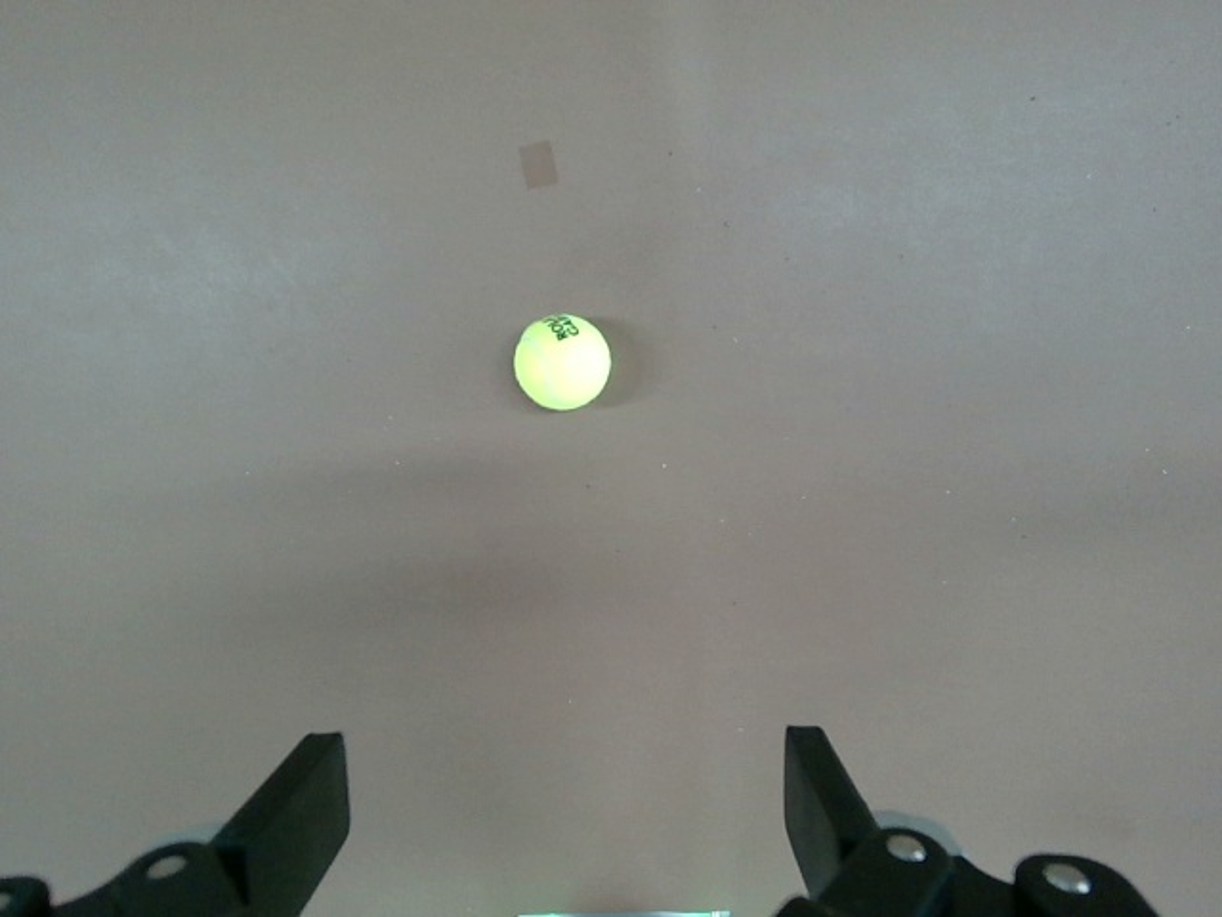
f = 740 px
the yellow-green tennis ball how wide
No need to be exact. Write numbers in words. Sixty-seven millimetres.
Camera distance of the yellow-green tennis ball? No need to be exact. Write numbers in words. Five hundred five millimetres.
